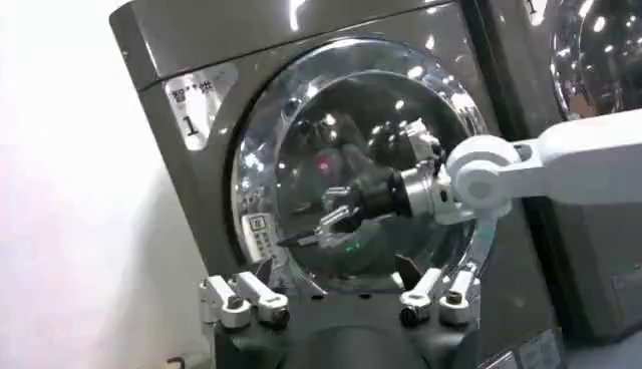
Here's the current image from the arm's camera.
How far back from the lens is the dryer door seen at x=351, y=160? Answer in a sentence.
The depth at the dryer door seen at x=351, y=160 is 61.6cm.

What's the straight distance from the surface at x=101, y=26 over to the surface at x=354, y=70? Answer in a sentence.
The distance of the surface at x=101, y=26 from the surface at x=354, y=70 is about 109.3cm.

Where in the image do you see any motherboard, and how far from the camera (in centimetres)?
I can't see the motherboard here.

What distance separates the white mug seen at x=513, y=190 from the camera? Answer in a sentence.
I don't see a white mug.

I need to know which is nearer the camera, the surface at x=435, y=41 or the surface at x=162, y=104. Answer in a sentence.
Depth-wise, of the surface at x=435, y=41 and the surface at x=162, y=104, the nearer is the surface at x=162, y=104.

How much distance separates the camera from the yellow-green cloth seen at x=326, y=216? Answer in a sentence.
I don't see any yellow-green cloth in this image.

